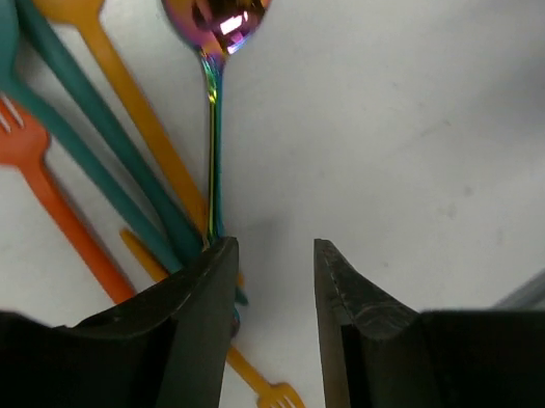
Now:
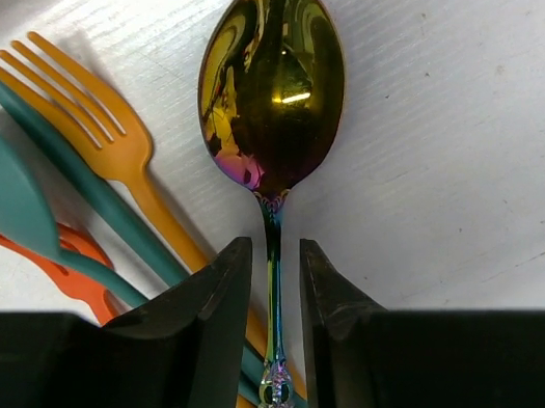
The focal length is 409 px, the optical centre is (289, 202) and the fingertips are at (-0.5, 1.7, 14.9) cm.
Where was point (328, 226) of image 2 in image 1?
[259, 97]
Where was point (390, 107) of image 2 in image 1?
out of view
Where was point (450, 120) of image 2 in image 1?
[353, 7]
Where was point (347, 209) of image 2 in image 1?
[275, 81]
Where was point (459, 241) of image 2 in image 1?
[363, 119]
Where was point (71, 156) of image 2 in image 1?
out of view
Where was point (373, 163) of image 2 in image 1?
[296, 39]
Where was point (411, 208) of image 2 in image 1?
[326, 85]
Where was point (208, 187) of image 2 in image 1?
[154, 50]
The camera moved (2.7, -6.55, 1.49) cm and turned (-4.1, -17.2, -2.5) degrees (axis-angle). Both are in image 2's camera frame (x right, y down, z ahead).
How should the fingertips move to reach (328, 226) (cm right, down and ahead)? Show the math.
In image 1: (259, 97)
Lens distortion: small
Corrected for the turn = (259, 97) rotated by (4.1, 17.2, 2.5) degrees = (390, 63)
Shift in y = 63 - 226 = -163 px
Pixels from centre = 63 - 202 = -139 px
Depth = (focal length · move down - pixels from centre · move ahead) / shift = (409 · (-6.55) - (-139) · 1.49) / (-163) = (-2678.95 - (-207.11)) / (-163) = -2471.84 / (-163) = 15.2 cm
Right of the camera = (x - centre x) · depth / focal length = (328 - 289) · 15.2 / 409 = 1.4 cm
Down from the camera = (y - centre y) · depth / focal length = (226 - 202) · 15.2 / 409 = 0.9 cm
From the fingertips = (right, down, depth) - fingertips = (1.4, 0.9, 15.2) - (-0.5, 1.7, 14.9) = (1.9, -0.8, 0.3) cm
Between the fingers? maybe
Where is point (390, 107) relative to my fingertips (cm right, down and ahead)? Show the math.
In image 1: out of view, so can't triangulate
Depth ≈ 13.3 cm
Right of the camera = (x - centre x) · depth / focal length = (390 - 289) · 13.3 / 409 = 3.3 cm
Down from the camera = (y - centre y) · depth / focal length = (107 - 202) · 13.3 / 409 = -3.1 cm
From the fingertips = (right, down, depth) - fingertips = (3.3, -3.1, 13.3) - (-0.5, 1.7, 14.9) = (3.8, -4.8, -1.6) cm
Between the fingers? no
